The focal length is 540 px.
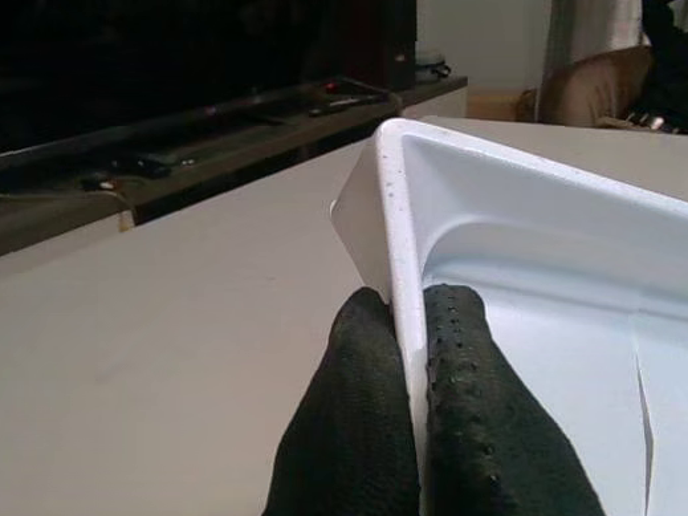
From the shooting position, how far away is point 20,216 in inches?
34.77

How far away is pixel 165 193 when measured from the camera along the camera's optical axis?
1041mm

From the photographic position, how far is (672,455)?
0.449 feet

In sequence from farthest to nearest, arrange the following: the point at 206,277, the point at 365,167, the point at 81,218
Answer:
the point at 81,218
the point at 206,277
the point at 365,167

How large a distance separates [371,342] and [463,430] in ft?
0.058

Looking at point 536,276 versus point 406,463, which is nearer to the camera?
point 406,463

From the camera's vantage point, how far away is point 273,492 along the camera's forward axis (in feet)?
0.198

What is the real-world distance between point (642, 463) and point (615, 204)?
2.65 inches

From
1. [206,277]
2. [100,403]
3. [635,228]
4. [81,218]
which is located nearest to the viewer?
[635,228]

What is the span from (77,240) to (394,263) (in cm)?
95.4

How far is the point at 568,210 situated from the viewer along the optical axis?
11.5 centimetres

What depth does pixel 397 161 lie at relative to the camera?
3.63 inches

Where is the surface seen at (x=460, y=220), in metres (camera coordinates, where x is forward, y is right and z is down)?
(0.113, 0.024, -0.008)

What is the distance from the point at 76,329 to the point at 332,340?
34.1cm

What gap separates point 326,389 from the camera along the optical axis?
66 millimetres

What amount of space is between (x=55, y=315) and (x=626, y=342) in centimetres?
37.2

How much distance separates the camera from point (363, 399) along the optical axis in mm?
63

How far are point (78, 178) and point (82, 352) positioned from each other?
0.790 meters

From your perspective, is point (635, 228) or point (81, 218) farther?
point (81, 218)

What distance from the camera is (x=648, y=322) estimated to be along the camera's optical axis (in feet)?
0.488

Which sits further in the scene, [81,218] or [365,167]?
[81,218]

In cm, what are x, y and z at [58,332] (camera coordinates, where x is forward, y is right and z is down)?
(36.4, -19.0, 5.0)

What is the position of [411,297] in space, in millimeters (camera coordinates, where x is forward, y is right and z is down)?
(80, 10, 6)
